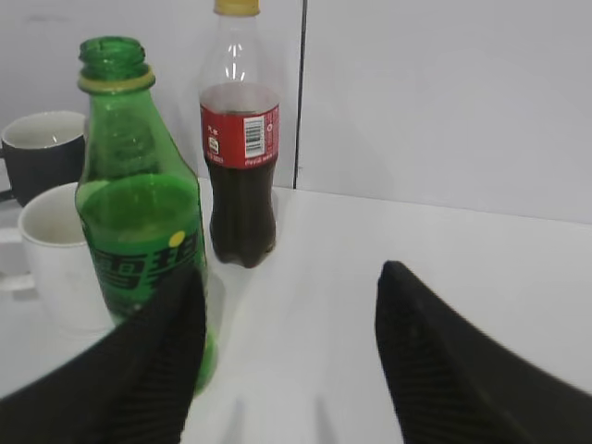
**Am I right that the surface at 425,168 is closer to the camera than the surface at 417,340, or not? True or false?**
false

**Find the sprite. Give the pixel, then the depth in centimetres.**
140,232, 23 centimeters

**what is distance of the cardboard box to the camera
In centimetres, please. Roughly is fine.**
I can't tell, because I don't see any cardboard box.

